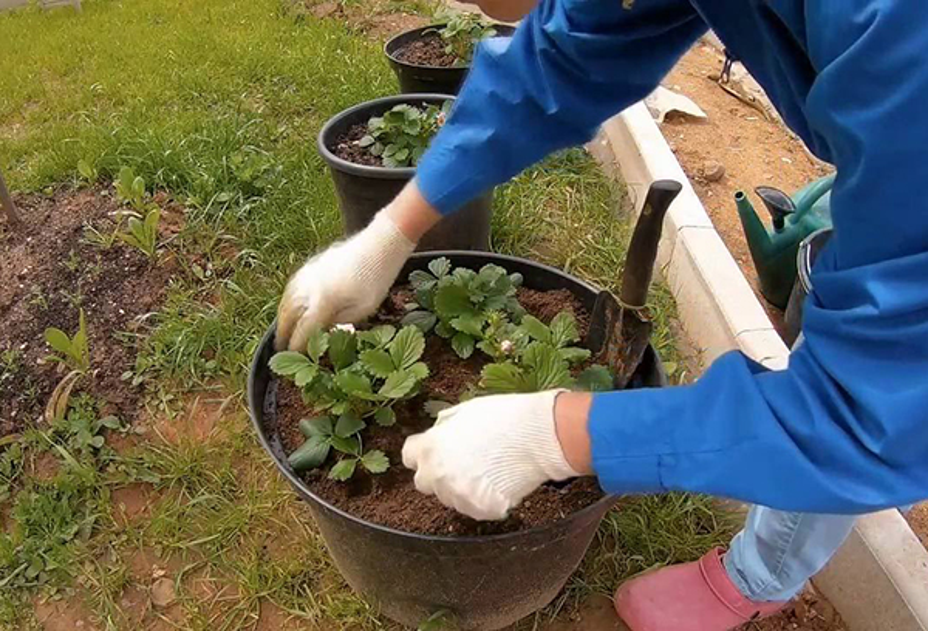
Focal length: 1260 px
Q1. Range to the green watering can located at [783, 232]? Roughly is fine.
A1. Approximately 181 centimetres.

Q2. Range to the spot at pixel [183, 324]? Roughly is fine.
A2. Approximately 179 centimetres.

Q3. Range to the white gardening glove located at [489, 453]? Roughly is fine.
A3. Approximately 109 centimetres.

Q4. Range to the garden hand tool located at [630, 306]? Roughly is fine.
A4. Approximately 130 centimetres.

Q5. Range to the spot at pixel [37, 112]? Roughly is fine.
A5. Approximately 249 centimetres.

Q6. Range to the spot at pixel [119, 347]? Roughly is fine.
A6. Approximately 179 centimetres.

